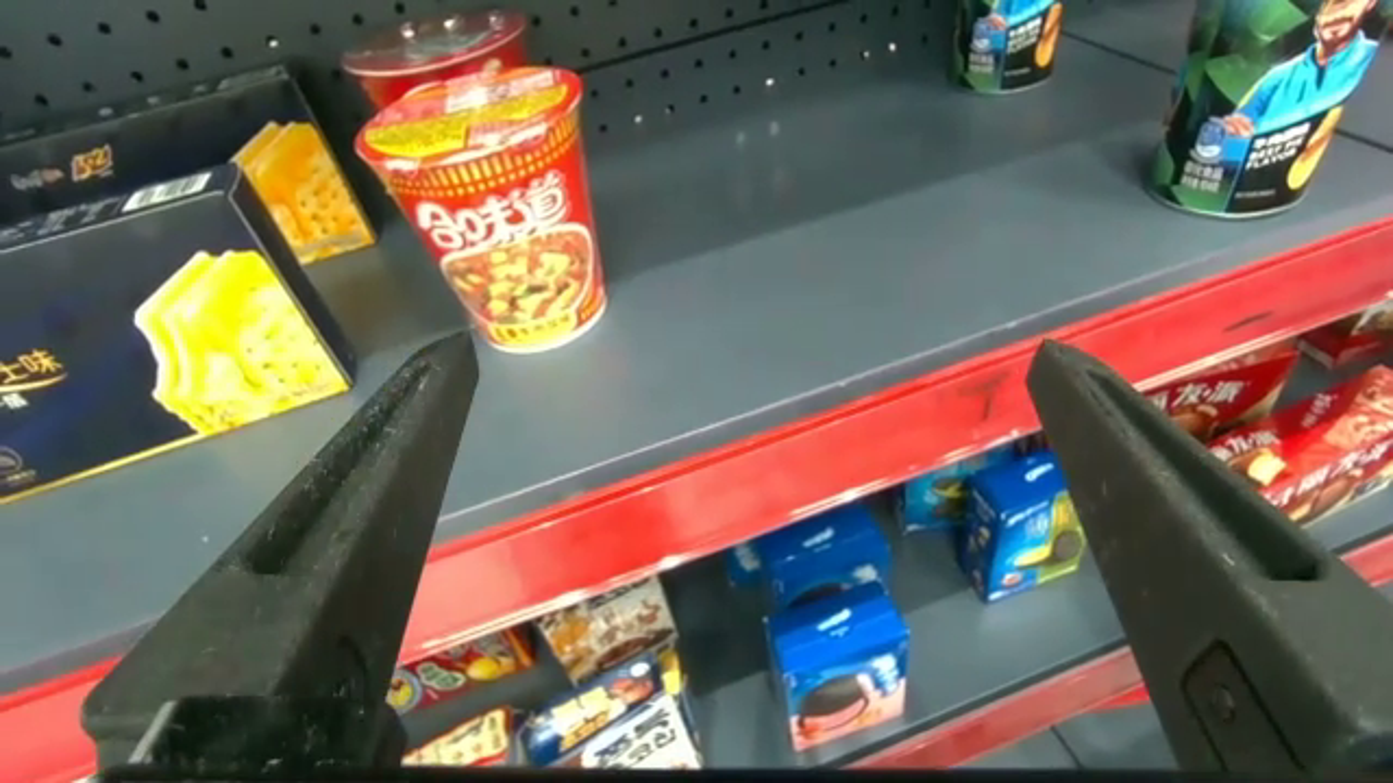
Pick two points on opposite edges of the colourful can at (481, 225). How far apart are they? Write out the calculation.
True span ≈ 11.8 cm
Edges: (465, 76), (494, 344)
Apparent span = sqrt((494 - 465)^2 + (344 - 76)^2) = 270 px
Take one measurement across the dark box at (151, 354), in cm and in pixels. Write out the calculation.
True span ≈ 10.6 cm
Edges: (101, 200), (180, 442)
Apparent span = sqrt((180 - 101)^2 + (442 - 200)^2) = 255 px
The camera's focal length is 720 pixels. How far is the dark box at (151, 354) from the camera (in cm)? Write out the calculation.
Depth = focal length * true span / apparent span = 720 * 10.6 / 255 = 29.9 cm
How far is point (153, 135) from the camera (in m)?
0.370
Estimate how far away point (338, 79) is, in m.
0.419
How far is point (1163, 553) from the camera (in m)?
0.087
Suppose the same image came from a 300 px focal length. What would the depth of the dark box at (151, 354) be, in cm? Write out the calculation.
Depth = focal length * true span / apparent span = 300 * 10.6 / 255 = 12.5 cm
